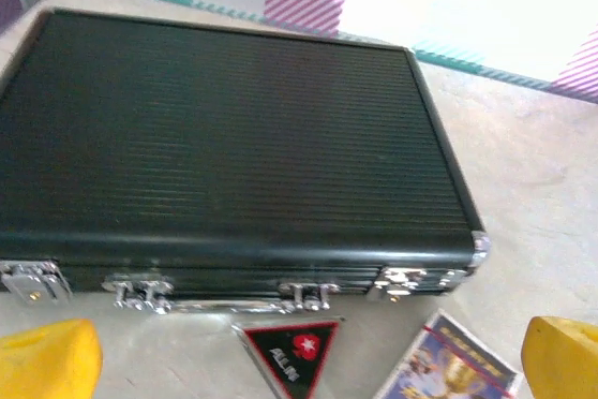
**Would a left-to-right scan of this photo reach the small printed card at pixel (449, 389) before the latch at pixel (38, 282)?**
no

**Using the usual image convention with the origin at the top-left corner, which has a greater row index: the small printed card at pixel (449, 389) or the latch at pixel (38, 282)?**
the small printed card

**Which edge of the image, left or right, should be trimmed inward to remove the small printed card at pixel (449, 389) while keeping the latch at pixel (38, 282)?**
right

